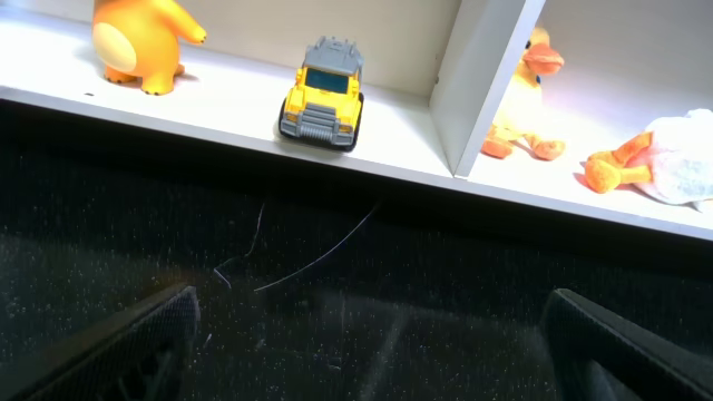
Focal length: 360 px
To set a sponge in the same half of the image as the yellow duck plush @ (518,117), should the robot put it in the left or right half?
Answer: Right.
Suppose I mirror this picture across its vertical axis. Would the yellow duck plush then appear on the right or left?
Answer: Left.
